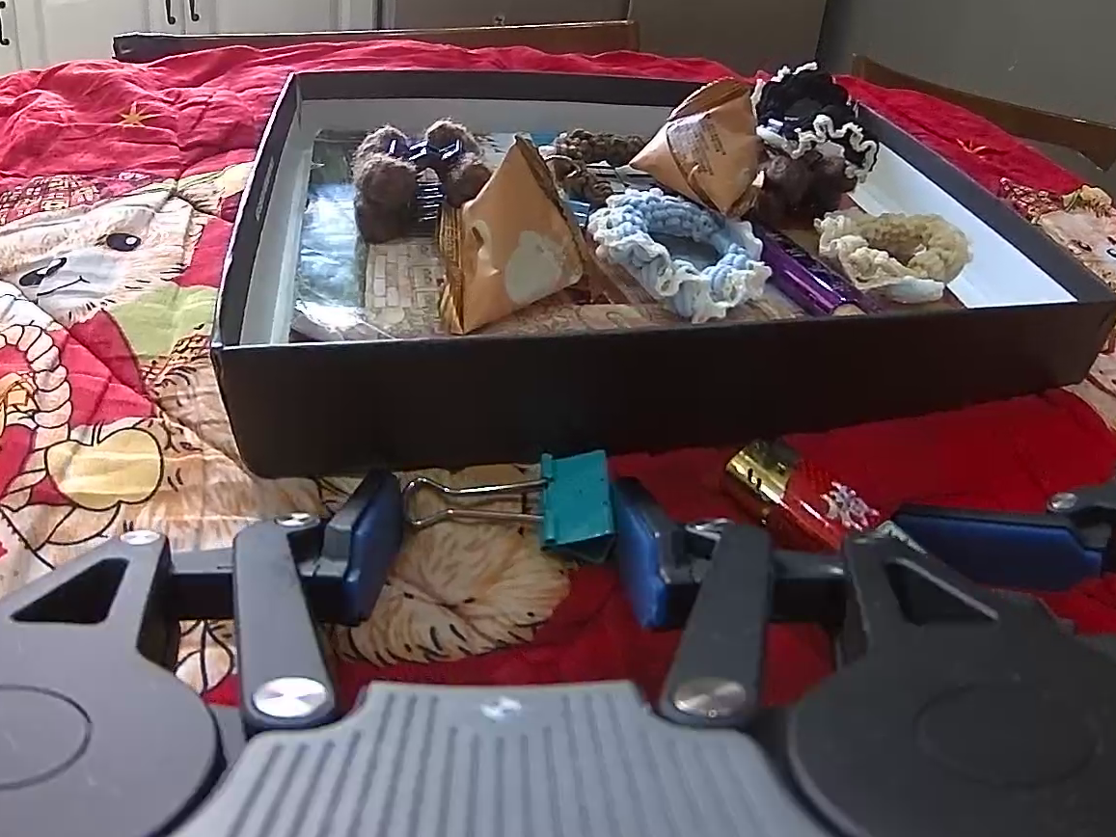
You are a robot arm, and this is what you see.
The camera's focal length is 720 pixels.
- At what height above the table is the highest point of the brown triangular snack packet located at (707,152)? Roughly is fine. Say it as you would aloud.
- Six centimetres.
